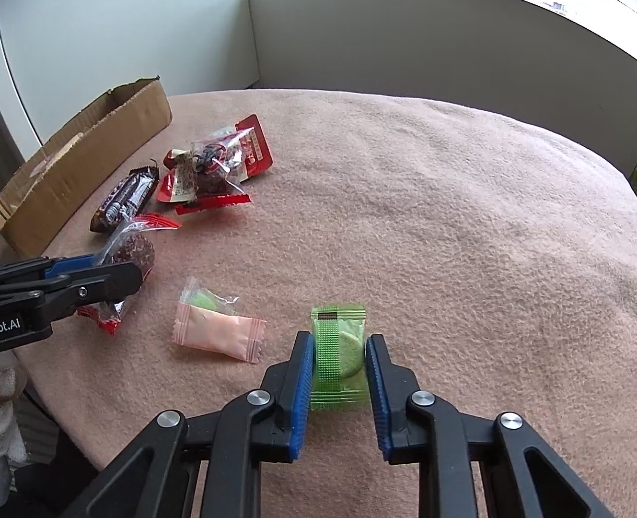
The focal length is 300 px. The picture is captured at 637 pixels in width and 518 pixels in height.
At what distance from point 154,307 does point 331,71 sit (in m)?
0.728

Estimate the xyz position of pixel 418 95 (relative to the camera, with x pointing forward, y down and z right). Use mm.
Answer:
(617, -404, 239)

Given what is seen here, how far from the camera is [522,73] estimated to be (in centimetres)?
44.5

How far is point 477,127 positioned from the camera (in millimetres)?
246

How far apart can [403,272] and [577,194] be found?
0.661 ft

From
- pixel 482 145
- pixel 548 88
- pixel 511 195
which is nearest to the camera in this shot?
pixel 511 195

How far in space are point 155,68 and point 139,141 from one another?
0.314m

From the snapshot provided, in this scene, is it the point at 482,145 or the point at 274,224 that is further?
the point at 482,145

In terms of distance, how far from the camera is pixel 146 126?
283 mm

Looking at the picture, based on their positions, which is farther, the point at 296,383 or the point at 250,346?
the point at 250,346

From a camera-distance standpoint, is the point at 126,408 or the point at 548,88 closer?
the point at 126,408

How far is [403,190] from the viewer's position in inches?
7.73

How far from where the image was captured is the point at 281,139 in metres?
0.251

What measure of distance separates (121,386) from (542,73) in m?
0.835

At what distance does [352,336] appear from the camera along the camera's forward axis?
0.118m

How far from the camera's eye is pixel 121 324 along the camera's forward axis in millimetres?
156

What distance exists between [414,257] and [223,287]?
0.369 ft

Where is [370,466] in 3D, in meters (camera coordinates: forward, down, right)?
(0.102, 0.088, 0.021)

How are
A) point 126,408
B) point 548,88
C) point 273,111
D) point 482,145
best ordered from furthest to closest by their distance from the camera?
point 548,88 → point 273,111 → point 482,145 → point 126,408

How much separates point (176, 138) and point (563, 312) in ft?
1.259

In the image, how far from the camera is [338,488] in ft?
0.318

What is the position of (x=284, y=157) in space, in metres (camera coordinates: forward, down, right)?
(0.233, -0.083, -0.029)

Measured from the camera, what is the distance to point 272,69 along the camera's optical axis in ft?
2.332
